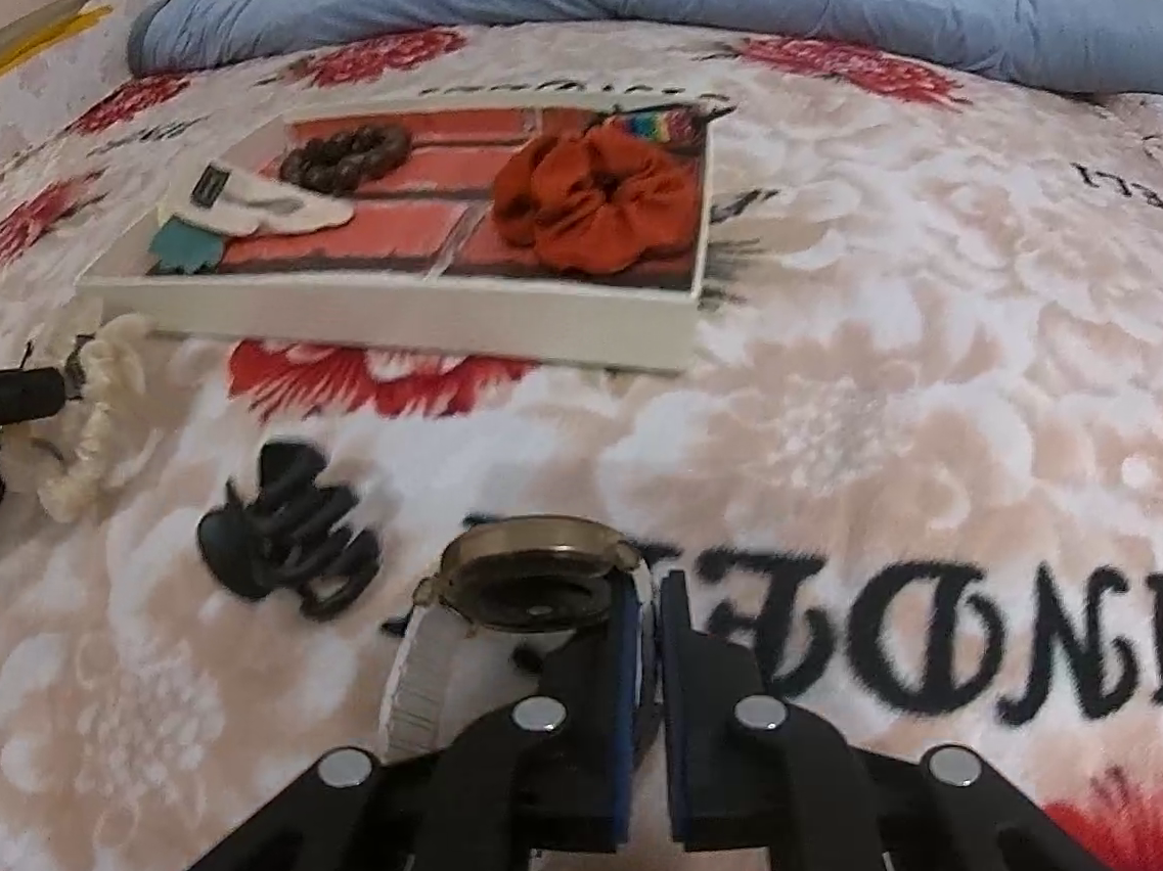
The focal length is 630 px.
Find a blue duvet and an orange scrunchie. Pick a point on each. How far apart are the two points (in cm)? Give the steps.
Blue duvet: at (1054, 25), depth ≈ 56.3 cm
Orange scrunchie: at (599, 199), depth ≈ 26.8 cm
Difference across the image ≈ 69.2 cm
Depth difference = 56.3 - 26.8 = 29.5 cm
Straight-line distance = sqrt(difference across the image^2 + depth difference^2) = sqrt(69.2^2 + 29.5^2) = 75.2 cm
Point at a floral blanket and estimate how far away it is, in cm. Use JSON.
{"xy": [1042, 449], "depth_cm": 20.0}
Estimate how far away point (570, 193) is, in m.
0.259
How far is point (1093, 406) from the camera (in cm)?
21.6
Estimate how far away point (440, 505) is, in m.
0.190
